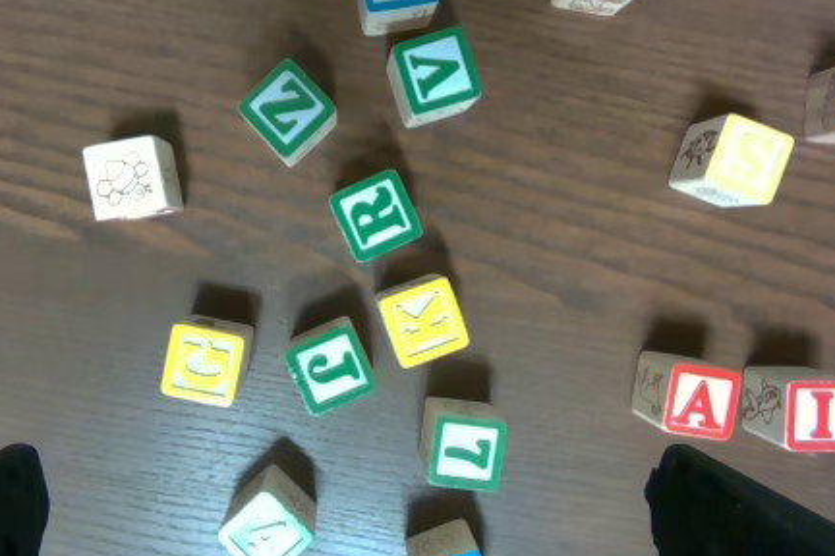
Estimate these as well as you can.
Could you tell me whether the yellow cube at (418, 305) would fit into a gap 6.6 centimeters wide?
Yes.
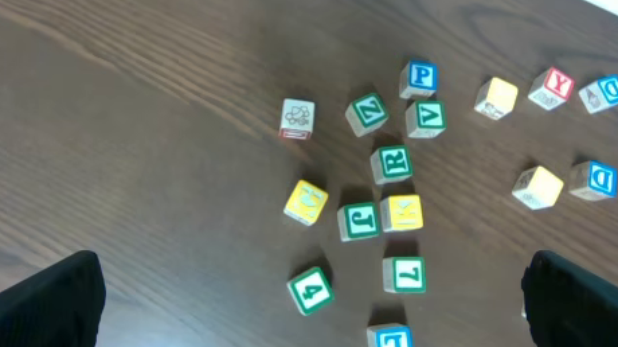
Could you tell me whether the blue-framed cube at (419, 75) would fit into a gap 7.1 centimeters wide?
Yes.
